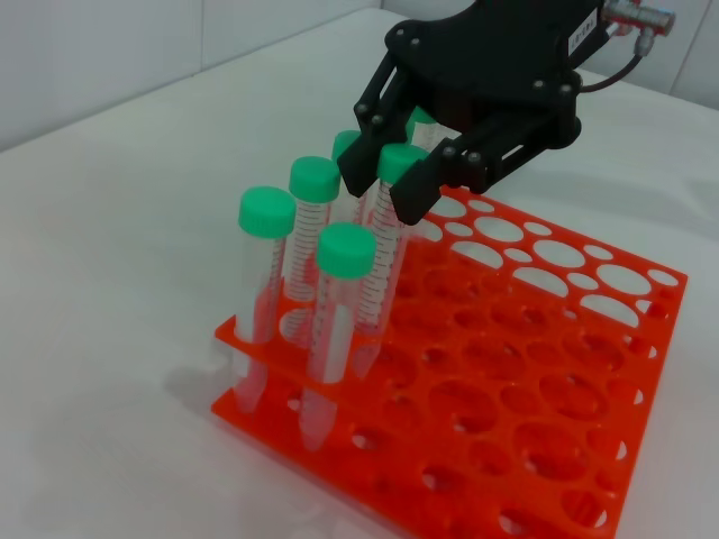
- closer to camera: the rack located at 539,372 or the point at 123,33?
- the rack located at 539,372
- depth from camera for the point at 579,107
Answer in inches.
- 28.9 in
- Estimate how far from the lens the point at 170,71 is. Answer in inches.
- 23.5 in
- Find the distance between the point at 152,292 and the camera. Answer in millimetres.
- 370 mm
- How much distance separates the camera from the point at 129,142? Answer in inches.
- 19.7 in
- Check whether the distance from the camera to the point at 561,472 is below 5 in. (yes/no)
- no
